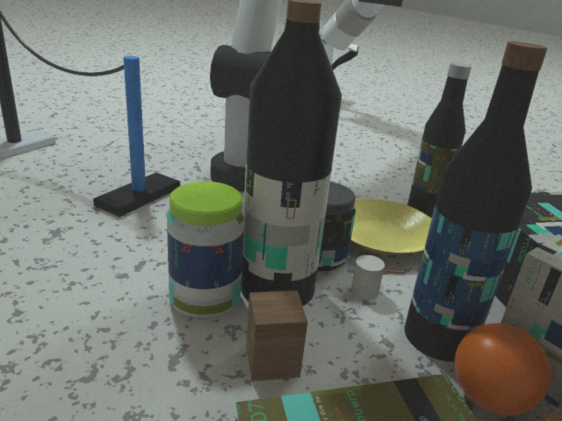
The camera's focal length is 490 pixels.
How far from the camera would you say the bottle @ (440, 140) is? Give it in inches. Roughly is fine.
28 in
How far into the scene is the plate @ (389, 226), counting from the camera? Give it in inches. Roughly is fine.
28 in
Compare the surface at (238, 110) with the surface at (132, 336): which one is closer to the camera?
The surface at (132, 336)
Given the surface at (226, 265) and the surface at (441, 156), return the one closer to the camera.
The surface at (226, 265)
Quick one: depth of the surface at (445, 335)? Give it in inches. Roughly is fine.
19 in
